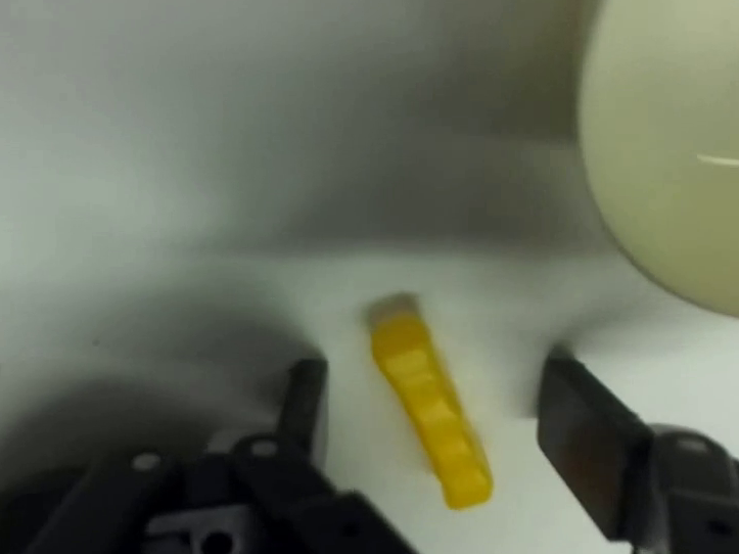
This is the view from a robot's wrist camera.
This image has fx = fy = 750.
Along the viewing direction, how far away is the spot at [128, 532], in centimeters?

9.8

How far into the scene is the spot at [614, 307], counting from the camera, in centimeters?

16.6

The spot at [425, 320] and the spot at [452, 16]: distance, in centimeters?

6.3

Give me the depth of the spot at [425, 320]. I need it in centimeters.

16.3

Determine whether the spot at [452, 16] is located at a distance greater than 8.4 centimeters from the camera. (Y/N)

Y

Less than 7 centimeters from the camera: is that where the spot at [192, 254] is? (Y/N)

N

